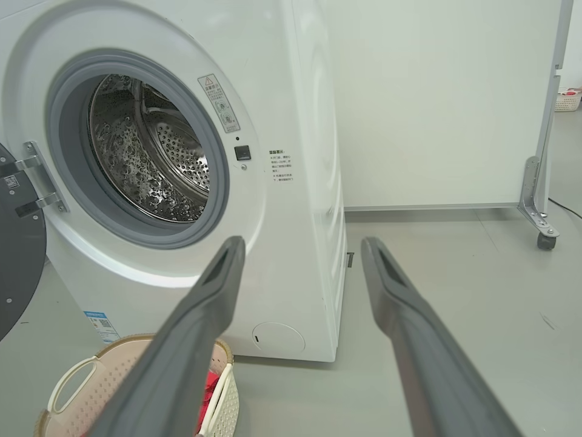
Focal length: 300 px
Depth-wise, which is further back, the spot at column 219, row 278 or the spot at column 107, row 315?
(1) the spot at column 219, row 278
(2) the spot at column 107, row 315

(2) the spot at column 107, row 315

Please tell me the depth of the spot at column 281, row 292 as seen from the camera.
(1) 45.1 in
(2) 21.5 in
(3) 10.3 in
(4) 94.4 in

(2) 21.5 in

what's the real distance the spot at column 503, row 339 to the spot at column 107, row 315
(1) 65.4 in
(2) 36.6 in

(2) 36.6 in

Estimate the real-world distance between the spot at column 279, row 302 and the spot at column 219, row 278.
(1) 34.7 in
(2) 62.4 in
(3) 10.8 in
(4) 19.3 in

(4) 19.3 in

What distance separates the spot at column 98, row 182 from the camera?
(1) 11.1 in
(2) 23.1 in
(3) 5.3 in

(2) 23.1 in

what depth is the spot at column 279, row 302 at
(1) 13.5 in
(2) 58.8 in
(3) 22.0 in
(4) 36.0 in

(3) 22.0 in

please estimate depth for the spot at column 503, row 339
(1) 14.3 in
(2) 42.5 in
(3) 73.4 in
(4) 24.7 in

(4) 24.7 in

Determine whether the spot at column 505, row 360 is positioned at a distance of less than 50 in from the camera.
(1) Yes
(2) No

(1) Yes

